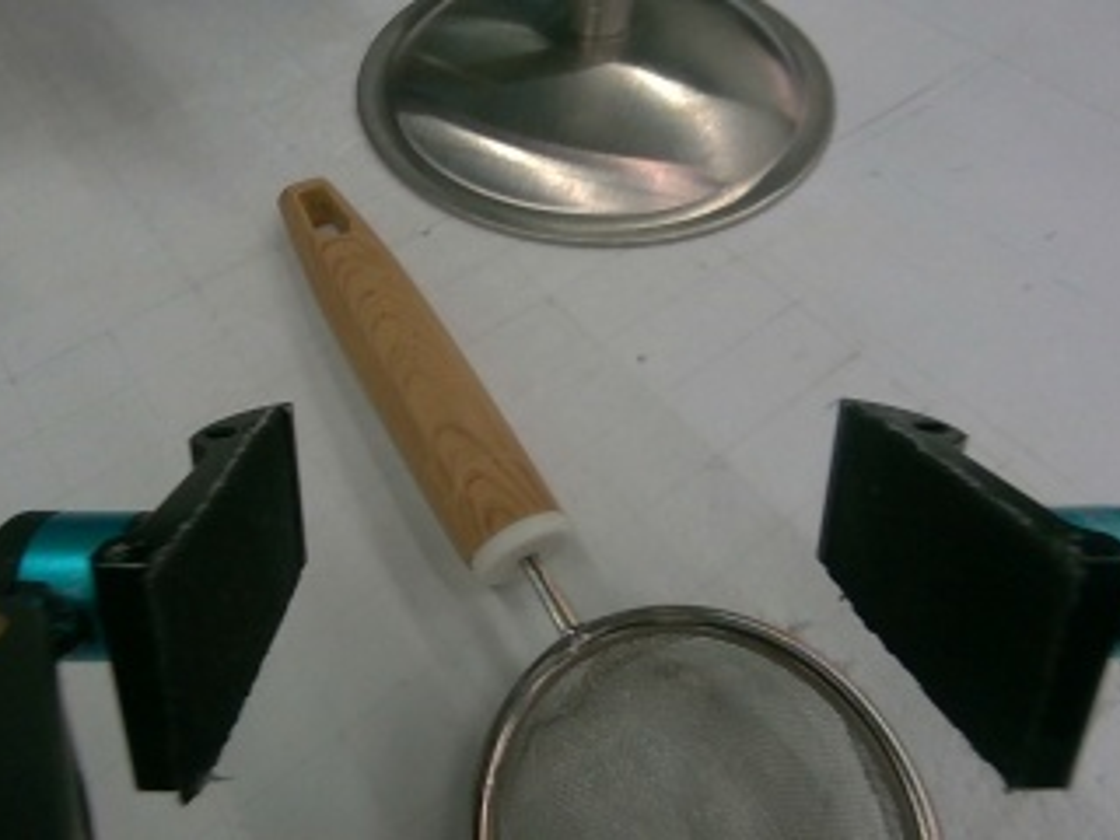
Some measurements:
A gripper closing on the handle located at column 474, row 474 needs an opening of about 2 cm.
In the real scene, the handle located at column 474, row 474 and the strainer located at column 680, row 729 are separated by 6 cm, point to point.
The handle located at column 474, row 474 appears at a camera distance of 14 cm.
